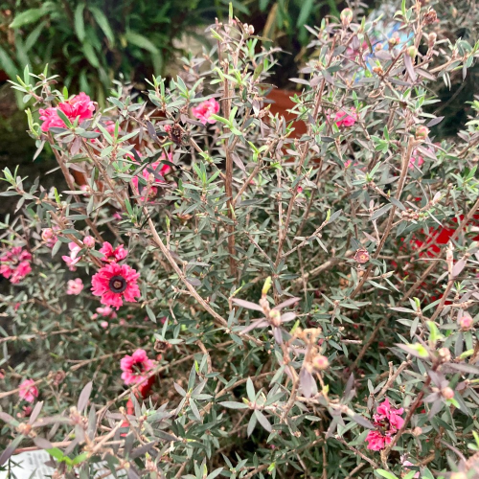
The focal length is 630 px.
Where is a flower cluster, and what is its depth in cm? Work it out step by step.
Pixel: (69, 110)
Edge pixels: (41, 124), (93, 102)
Span in pixels = √((93 - 41)² + (124 - 102)²) = 56 px
Physical span ≈ 2.6 cm
Distance from the camera = focal length · physical span / span in pixels = 630 · 2.6 / 56 = 29.2 cm
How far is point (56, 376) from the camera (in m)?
0.372
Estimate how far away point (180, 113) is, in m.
0.308
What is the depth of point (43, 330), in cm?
38.3
